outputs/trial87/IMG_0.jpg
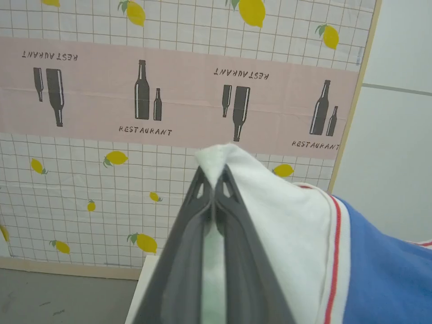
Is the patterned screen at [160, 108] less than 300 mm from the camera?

no

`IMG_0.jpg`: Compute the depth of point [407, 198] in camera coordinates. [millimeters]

The depth is 1129 mm.

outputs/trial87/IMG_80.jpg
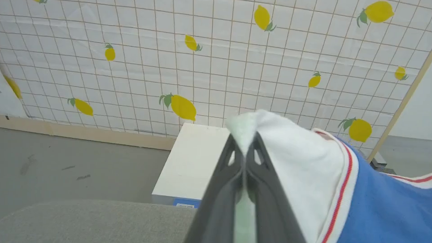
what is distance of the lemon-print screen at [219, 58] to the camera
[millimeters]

Its depth is about 608 mm.

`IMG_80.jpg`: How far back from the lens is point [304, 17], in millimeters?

Roughly 520 mm from the viewpoint.

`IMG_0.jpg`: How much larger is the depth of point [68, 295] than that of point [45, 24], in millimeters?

Depth difference is 252 mm.

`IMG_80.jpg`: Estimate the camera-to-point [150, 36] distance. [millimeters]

It's roughly 599 mm from the lens.

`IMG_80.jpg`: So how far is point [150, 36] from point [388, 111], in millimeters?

Close to 741 mm.

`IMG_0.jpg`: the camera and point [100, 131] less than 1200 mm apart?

yes

